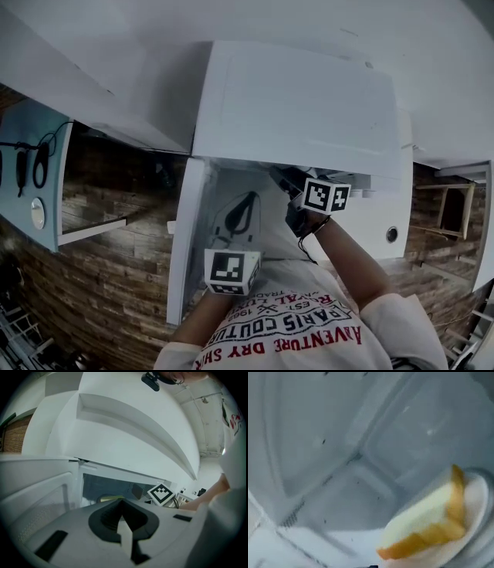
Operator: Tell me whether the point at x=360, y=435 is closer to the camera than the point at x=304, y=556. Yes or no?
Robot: no
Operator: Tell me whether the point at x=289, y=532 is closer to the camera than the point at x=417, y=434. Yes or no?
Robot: yes
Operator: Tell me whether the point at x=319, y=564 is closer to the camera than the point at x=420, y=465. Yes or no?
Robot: yes
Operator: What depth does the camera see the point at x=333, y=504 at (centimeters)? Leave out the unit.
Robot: 26.3
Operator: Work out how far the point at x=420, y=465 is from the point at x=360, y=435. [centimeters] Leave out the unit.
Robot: 15.8
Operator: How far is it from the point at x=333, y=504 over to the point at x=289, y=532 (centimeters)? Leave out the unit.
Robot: 9.9
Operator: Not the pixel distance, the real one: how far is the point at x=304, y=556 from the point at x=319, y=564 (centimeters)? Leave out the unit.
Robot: 3.0
